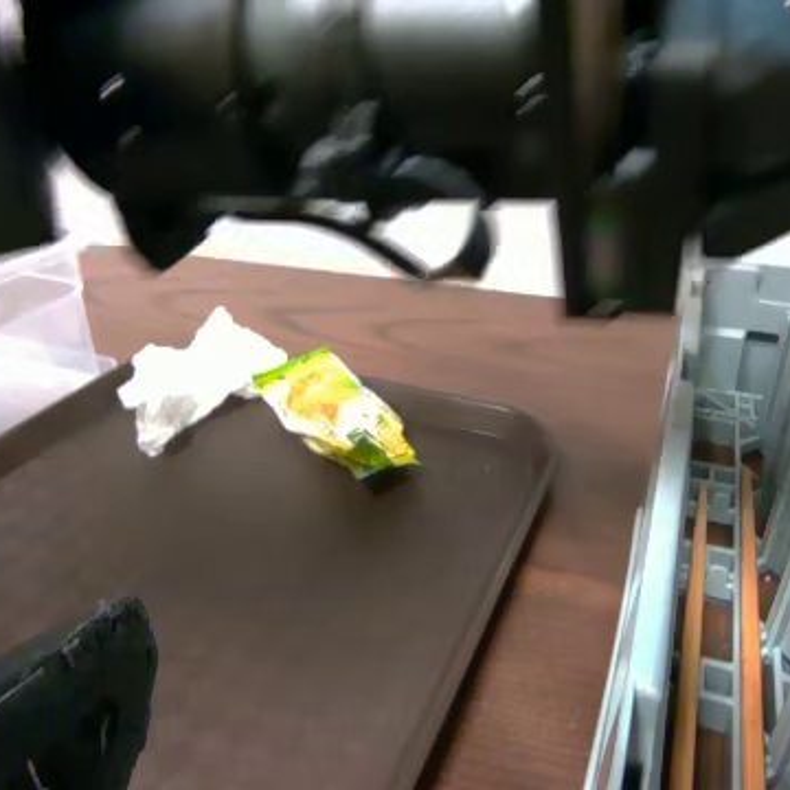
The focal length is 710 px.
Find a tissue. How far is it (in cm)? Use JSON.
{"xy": [185, 380], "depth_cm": 43.2}
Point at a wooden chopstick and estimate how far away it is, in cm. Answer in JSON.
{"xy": [687, 681], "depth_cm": 26.5}
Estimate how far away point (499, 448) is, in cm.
41.5
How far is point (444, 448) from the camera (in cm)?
41.4
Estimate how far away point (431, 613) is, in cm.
31.0
